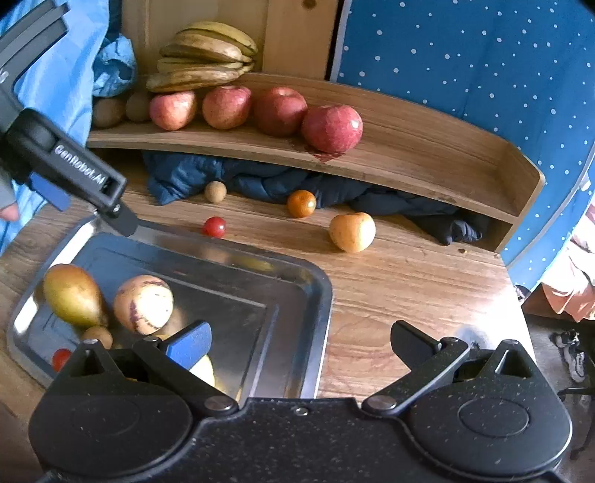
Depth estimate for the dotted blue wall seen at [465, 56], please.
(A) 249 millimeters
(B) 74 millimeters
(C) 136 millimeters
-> (A)
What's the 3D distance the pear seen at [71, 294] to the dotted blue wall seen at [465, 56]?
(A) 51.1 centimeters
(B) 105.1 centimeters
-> (A)
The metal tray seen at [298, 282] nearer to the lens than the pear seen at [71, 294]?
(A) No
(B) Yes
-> (A)
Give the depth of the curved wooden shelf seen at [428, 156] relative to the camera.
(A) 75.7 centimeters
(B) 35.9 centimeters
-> (B)
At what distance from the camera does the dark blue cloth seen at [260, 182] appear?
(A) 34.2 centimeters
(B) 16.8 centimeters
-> (A)
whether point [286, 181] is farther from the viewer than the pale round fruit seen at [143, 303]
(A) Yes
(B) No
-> (A)
